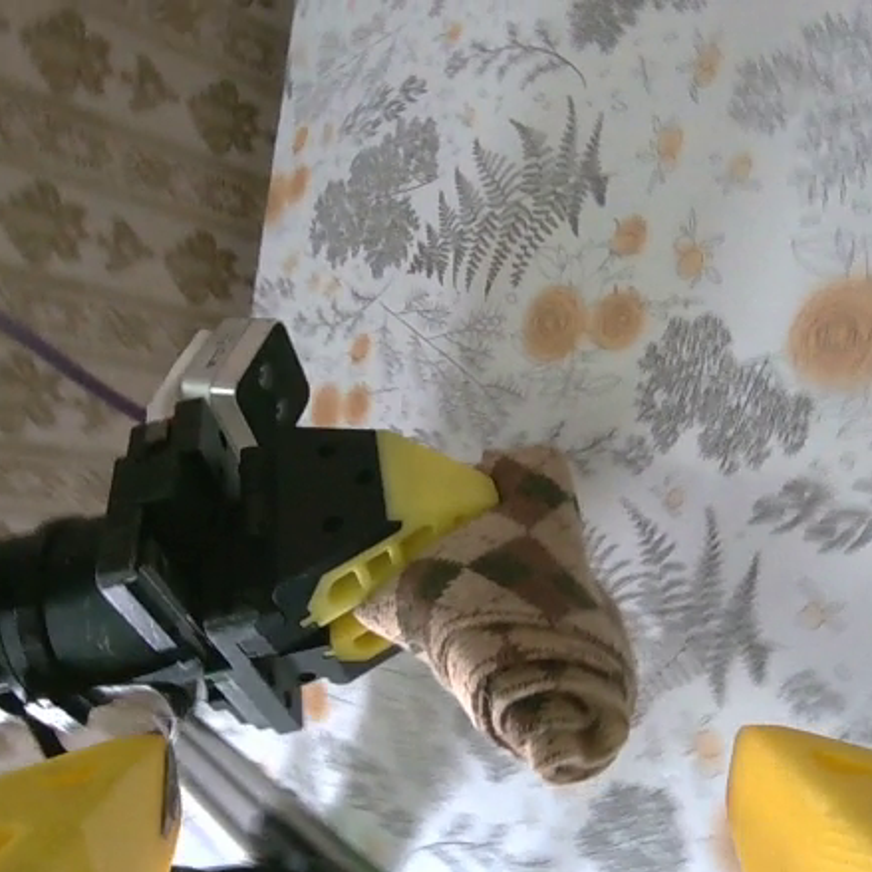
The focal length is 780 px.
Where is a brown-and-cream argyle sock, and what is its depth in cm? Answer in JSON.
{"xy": [511, 620], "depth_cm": 17.8}
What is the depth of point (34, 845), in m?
0.066
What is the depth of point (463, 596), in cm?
18.5
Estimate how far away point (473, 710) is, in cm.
17.7
